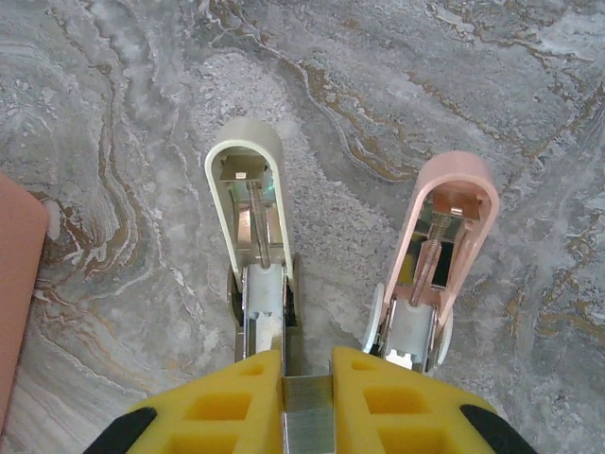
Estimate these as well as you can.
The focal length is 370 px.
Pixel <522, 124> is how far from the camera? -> 17.7 centimetres
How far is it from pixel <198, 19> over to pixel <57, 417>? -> 21.3 centimetres
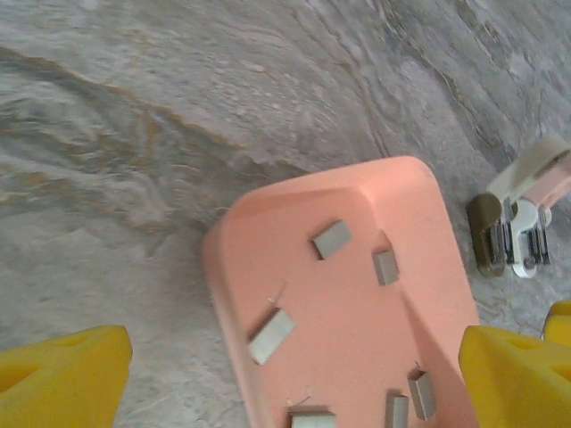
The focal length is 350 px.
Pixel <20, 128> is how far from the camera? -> 13.3 centimetres
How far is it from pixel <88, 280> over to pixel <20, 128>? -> 6.4 centimetres
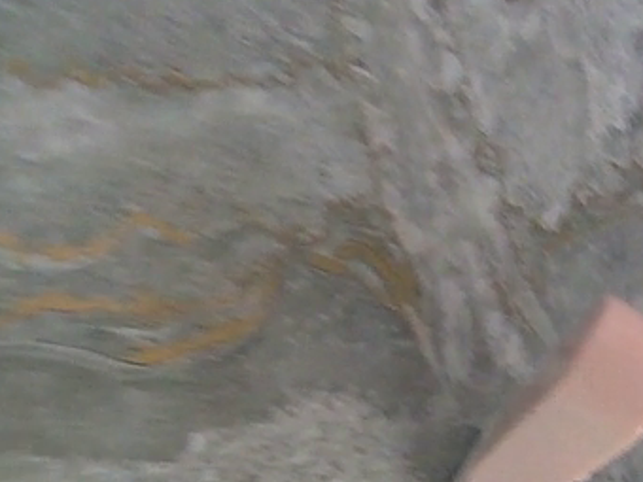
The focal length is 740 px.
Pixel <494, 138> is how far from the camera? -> 20.1 centimetres
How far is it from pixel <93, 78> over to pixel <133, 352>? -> 5.1 centimetres
